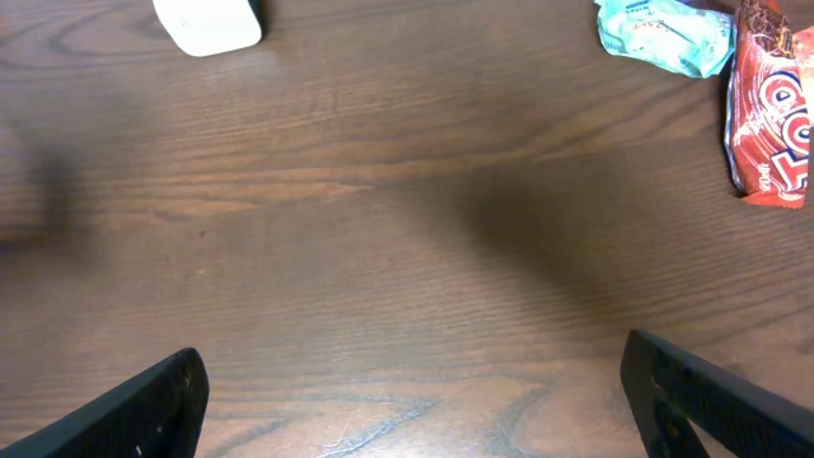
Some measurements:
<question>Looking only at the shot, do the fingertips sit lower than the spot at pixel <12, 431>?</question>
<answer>No.</answer>
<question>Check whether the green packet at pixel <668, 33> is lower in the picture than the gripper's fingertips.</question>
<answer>No.</answer>
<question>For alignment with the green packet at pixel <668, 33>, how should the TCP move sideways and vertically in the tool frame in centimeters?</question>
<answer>Right 22.0cm / up 7.7cm.</answer>
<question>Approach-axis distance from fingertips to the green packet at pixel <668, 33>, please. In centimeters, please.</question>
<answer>About 30.8cm.</answer>
